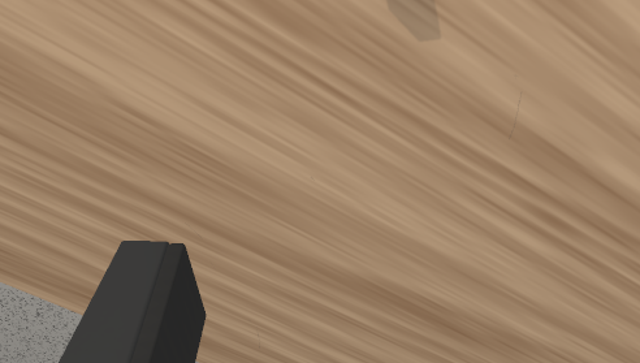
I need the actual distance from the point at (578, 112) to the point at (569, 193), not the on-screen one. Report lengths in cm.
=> Around 4.1 cm.
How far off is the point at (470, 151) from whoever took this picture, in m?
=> Around 0.246 m.
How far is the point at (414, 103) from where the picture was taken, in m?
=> Around 0.235 m.
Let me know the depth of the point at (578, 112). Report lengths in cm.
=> Somewhere near 22.5 cm.
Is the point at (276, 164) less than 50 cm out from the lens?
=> Yes.
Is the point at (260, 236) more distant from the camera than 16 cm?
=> Yes.
